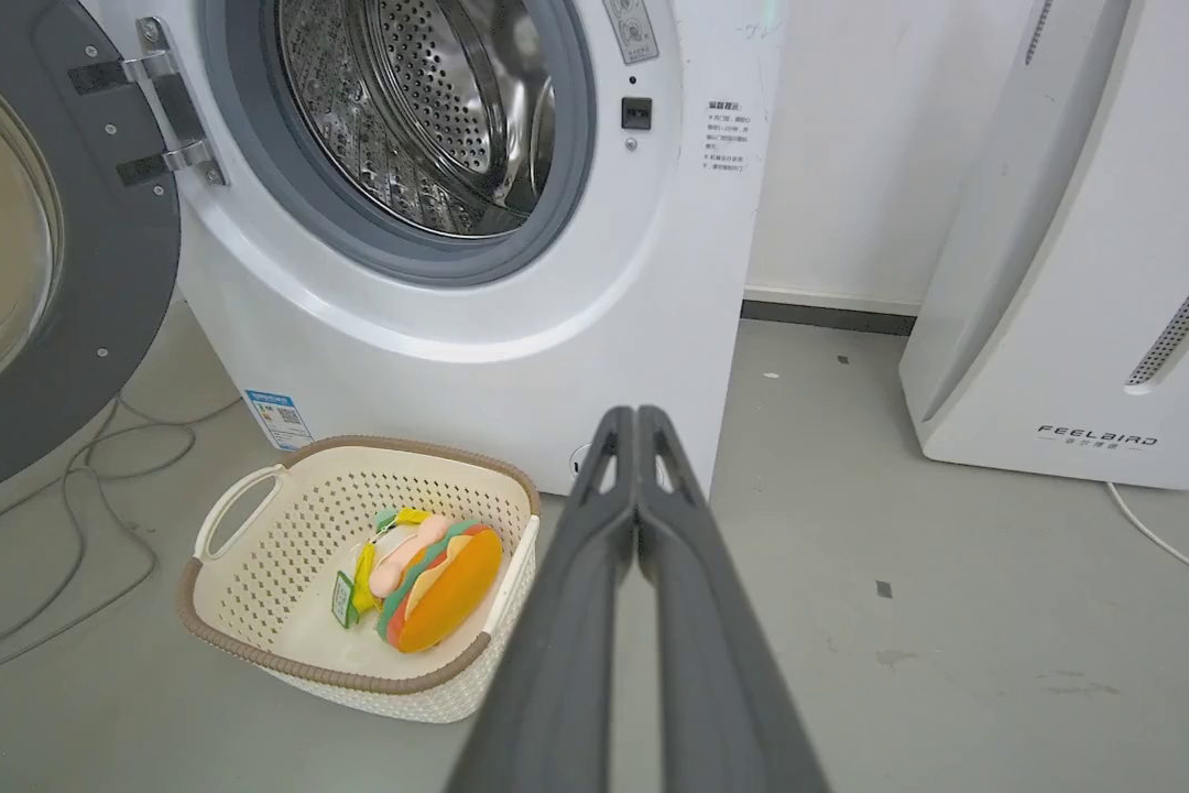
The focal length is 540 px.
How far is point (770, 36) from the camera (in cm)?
33.7
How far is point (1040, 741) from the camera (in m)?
0.497
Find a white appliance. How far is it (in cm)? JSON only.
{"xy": [464, 169], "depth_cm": 83.5}
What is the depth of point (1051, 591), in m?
0.615
